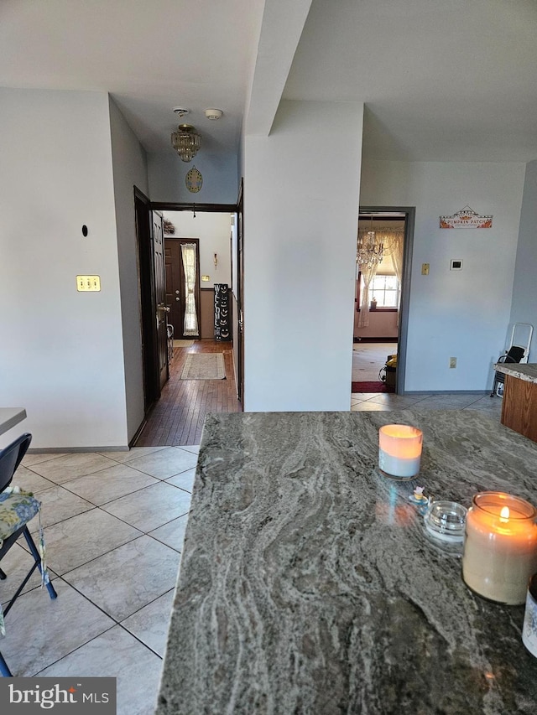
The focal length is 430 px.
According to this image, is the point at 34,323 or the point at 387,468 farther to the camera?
the point at 34,323

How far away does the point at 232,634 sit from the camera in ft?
1.97

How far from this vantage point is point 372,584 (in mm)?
701

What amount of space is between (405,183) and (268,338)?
8.95 ft

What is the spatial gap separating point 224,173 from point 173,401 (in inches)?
101

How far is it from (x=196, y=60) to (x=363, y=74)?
1005 mm

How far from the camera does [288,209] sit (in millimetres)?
3178

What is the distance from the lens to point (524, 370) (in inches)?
70.6

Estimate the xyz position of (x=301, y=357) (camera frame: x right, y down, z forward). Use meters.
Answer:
(0.26, 0.00, 3.36)

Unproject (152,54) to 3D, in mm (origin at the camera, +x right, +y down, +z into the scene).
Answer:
(-652, -1704, 2420)

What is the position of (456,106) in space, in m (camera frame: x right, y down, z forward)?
(1.36, -1.81, 3.10)

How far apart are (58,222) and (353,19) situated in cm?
225

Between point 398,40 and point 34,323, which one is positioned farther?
point 34,323

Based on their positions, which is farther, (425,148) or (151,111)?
(425,148)

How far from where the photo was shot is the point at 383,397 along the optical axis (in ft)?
16.6

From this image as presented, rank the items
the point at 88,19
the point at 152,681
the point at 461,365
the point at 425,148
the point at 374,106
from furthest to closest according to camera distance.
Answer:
the point at 461,365, the point at 425,148, the point at 374,106, the point at 88,19, the point at 152,681

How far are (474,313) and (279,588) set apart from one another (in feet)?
16.4

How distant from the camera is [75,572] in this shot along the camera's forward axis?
1.98 metres

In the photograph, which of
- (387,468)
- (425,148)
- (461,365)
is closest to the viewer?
(387,468)

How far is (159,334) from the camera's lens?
5008 millimetres

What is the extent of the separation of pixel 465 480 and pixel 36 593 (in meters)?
1.82

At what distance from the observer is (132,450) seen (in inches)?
134

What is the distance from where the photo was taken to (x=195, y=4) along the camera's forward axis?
197 cm
